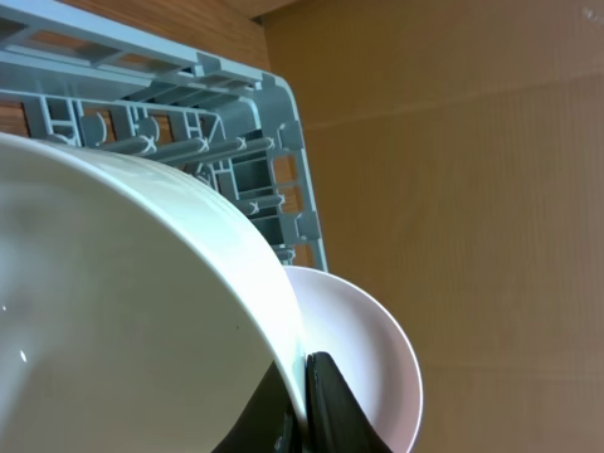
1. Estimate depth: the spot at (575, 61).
approximately 469 mm
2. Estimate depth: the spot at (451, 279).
approximately 562 mm
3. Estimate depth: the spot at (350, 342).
approximately 288 mm
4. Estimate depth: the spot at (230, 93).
approximately 385 mm
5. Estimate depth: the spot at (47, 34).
approximately 201 mm
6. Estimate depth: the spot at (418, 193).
approximately 557 mm
